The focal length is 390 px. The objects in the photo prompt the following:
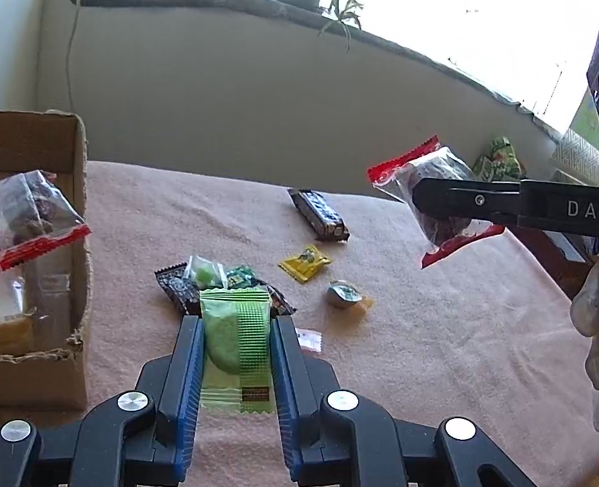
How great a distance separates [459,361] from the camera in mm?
311

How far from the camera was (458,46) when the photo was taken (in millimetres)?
1665

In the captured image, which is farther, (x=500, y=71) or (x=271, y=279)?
(x=500, y=71)

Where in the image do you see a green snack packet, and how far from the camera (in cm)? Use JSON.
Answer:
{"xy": [236, 351], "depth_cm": 12.1}

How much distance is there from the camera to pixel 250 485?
0.177m

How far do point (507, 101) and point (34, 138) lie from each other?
1157mm

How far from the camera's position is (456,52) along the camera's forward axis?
1686mm

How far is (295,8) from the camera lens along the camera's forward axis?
690mm

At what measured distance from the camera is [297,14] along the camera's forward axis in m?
0.697

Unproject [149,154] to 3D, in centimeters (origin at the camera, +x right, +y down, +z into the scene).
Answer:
(-32.3, -19.3, 78.0)

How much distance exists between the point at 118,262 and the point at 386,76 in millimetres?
779

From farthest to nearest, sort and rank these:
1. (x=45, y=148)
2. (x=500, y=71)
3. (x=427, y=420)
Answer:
(x=500, y=71) → (x=45, y=148) → (x=427, y=420)

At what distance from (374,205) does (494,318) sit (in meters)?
0.206

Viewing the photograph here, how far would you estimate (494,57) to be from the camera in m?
1.756

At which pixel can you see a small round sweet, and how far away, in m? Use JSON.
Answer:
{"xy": [346, 296], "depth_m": 0.305}

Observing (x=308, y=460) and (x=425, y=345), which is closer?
(x=308, y=460)

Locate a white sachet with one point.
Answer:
[308, 340]

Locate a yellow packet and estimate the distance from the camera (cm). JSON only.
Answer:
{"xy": [303, 261], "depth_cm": 34.0}

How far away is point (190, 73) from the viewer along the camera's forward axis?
705 mm

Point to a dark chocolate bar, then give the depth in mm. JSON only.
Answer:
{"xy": [318, 216], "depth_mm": 391}

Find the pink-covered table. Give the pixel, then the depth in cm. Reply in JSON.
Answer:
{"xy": [434, 364], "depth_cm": 30.3}

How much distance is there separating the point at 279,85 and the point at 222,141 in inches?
6.94

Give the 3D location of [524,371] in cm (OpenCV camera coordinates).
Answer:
(22.9, 12.7, 32.6)
